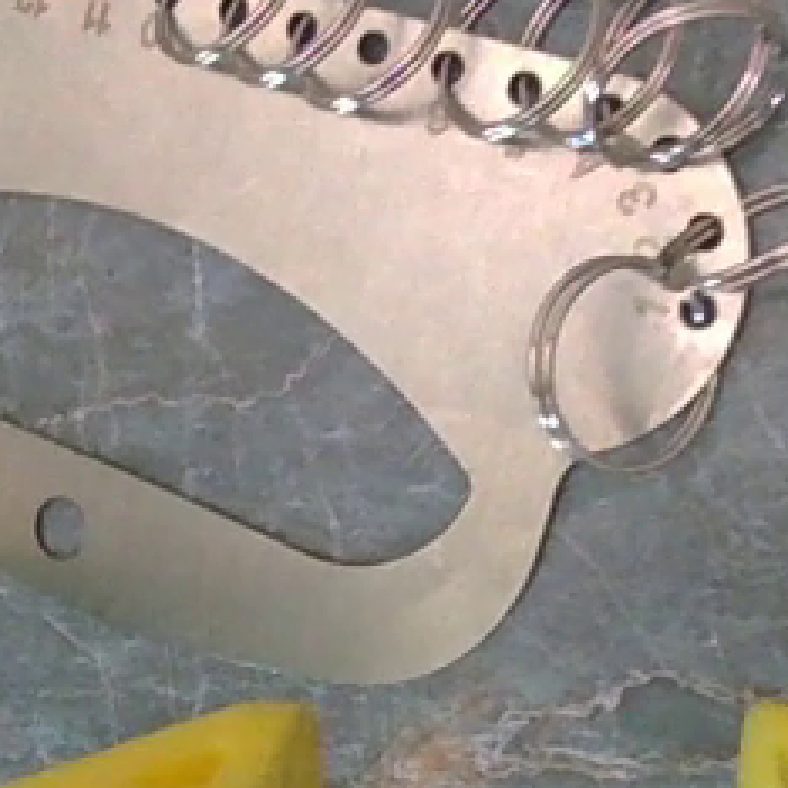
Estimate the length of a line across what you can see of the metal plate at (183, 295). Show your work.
Physical span ≈ 7.0 cm
Opposite edges: (74, 598), (259, 89)
Apparent span = √((259 − 74)² + (598 − 89)²) = 542 px
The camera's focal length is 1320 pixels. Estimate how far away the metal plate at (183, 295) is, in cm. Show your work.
Distance from the camera = focal length × physical span ÷ apparent span = 1320 × 7.0 ÷ 542 = 17.0 cm
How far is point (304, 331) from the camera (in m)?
0.16
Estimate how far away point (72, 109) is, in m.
0.17
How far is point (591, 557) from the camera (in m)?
0.15
